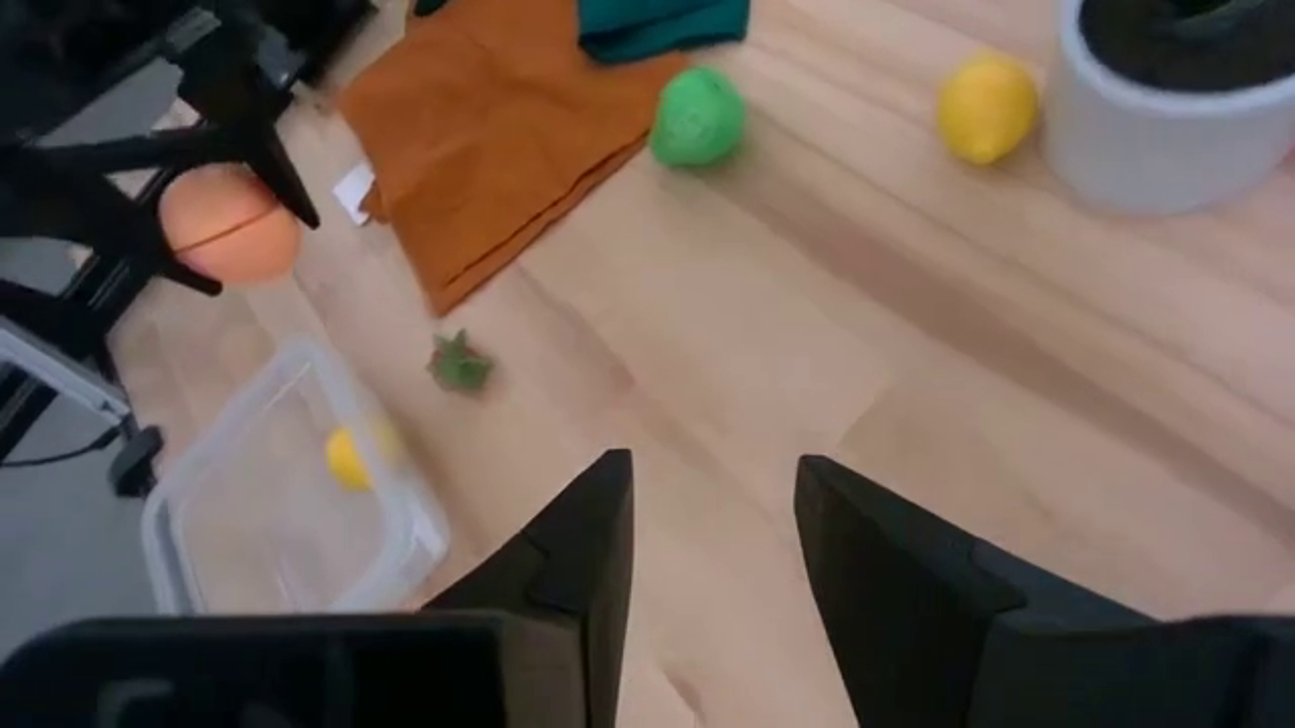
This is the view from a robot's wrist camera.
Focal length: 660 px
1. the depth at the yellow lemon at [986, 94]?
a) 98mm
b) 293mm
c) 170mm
b) 293mm
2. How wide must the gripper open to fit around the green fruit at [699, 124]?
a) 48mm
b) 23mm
a) 48mm
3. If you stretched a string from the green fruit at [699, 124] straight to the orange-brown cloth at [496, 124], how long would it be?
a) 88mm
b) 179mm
b) 179mm
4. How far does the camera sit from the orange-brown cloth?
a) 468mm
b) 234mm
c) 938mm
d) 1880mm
a) 468mm
